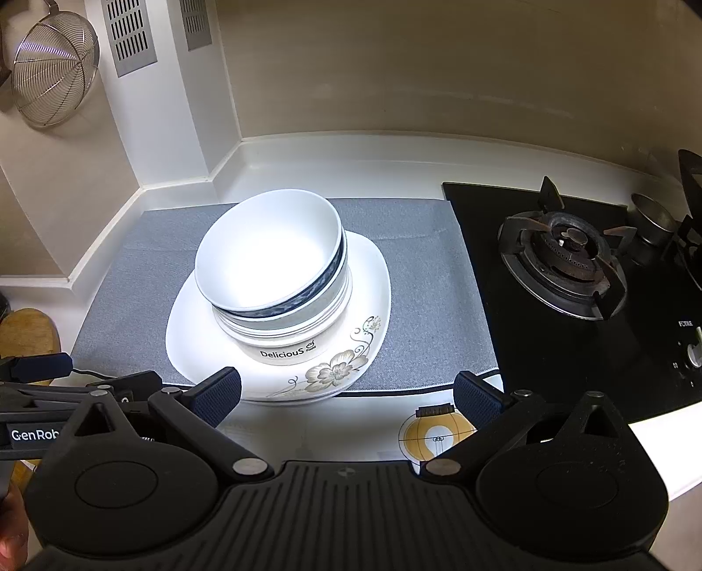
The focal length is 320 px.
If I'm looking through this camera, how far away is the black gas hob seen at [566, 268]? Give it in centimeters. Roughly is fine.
Roughly 33 cm.
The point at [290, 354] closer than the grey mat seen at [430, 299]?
yes
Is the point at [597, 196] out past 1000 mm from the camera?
no
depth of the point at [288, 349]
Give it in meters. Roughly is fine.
Roughly 0.23 m.
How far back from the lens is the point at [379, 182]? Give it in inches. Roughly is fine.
That's 20 in.
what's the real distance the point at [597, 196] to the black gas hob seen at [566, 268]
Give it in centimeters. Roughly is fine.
roughly 34 cm
